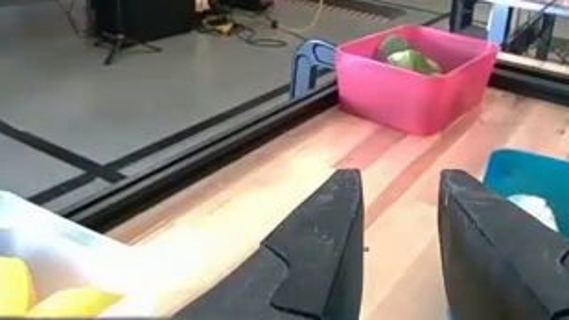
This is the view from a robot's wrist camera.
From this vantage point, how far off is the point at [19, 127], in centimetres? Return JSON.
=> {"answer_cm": 262}
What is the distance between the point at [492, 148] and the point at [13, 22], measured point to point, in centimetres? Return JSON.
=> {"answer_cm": 398}
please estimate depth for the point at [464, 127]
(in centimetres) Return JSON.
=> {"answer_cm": 62}
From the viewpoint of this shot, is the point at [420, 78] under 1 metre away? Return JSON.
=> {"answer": true}
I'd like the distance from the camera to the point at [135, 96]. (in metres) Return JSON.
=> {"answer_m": 3.04}
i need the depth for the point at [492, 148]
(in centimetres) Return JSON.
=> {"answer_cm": 58}
